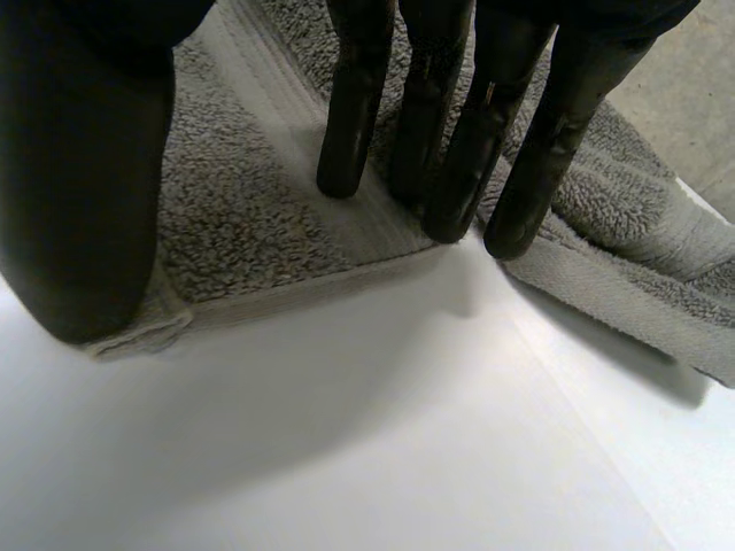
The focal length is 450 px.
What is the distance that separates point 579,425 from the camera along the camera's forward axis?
5.80 inches

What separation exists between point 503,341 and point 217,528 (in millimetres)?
105

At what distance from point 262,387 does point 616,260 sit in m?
0.164

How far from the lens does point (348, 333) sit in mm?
130

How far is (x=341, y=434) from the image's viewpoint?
112 millimetres

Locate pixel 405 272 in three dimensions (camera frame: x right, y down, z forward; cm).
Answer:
(1.4, 0.0, 15.3)

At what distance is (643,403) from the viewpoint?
16.9 cm

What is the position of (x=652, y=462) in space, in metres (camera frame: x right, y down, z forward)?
(0.099, 0.065, 0.153)

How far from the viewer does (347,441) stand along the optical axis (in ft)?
0.365

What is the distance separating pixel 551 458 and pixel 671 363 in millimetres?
96

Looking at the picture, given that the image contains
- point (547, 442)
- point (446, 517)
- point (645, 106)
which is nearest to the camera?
point (446, 517)

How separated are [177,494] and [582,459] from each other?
0.118m

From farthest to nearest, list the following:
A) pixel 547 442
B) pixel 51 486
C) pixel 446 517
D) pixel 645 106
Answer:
pixel 645 106 > pixel 547 442 > pixel 446 517 > pixel 51 486

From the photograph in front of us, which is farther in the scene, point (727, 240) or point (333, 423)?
point (727, 240)

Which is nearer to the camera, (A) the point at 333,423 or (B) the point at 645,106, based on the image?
(A) the point at 333,423

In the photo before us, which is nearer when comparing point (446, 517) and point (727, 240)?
point (446, 517)

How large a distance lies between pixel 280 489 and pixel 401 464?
3.1cm

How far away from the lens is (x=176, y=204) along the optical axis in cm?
13.1

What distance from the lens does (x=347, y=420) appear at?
0.114m

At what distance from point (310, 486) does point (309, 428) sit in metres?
0.013

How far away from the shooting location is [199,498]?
0.091m

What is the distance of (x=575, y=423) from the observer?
0.147 meters

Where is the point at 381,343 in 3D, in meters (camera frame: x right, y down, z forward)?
(0.005, 0.021, 0.133)
